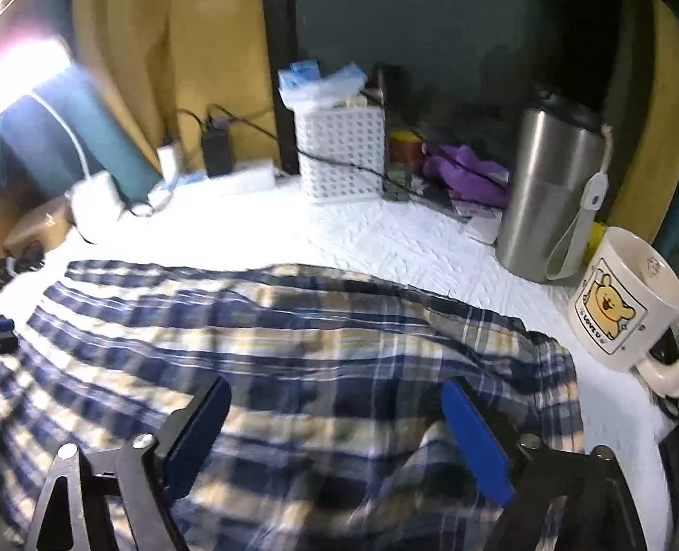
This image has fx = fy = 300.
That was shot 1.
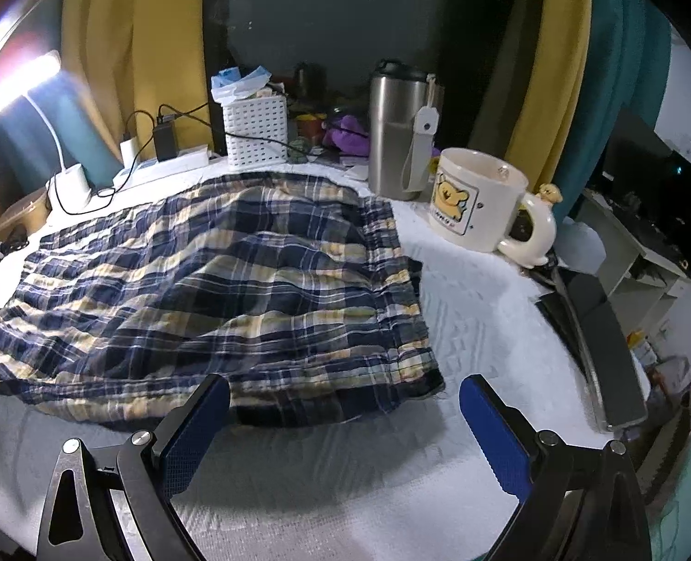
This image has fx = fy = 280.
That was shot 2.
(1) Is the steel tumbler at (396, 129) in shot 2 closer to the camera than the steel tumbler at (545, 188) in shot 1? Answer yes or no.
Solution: no
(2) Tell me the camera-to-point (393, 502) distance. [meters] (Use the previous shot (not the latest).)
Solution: 0.092 m
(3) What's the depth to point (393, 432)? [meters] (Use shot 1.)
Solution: 0.110 m
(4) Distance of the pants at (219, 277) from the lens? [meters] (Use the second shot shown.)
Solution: 0.167 m
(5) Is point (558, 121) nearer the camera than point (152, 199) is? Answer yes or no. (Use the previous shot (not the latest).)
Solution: yes
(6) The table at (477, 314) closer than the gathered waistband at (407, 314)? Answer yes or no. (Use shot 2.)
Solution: no
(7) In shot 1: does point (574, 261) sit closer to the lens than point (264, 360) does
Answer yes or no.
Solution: no
